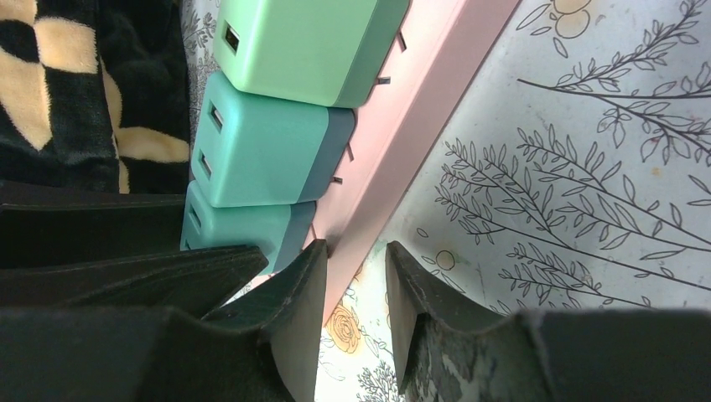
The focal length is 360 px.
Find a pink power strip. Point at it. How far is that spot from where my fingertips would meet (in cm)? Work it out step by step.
Where the fingertips would meet: pixel (357, 249), depth ≈ 14.9 cm
Pink power strip: pixel (450, 29), depth ≈ 10.0 cm
Ahead = object depth − fingertip depth = 10.0 − 14.9 = -4.9 cm
Right of the fingertips ≈ 2.6 cm
Down from the fingertips ≈ -6.7 cm
Distance = √(ahead² + right² + down²) = √((-4.9)² + 2.6² + (-6.7)²) = 8.7 cm
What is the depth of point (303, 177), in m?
0.128
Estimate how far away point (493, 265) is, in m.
0.126
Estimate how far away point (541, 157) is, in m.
0.111
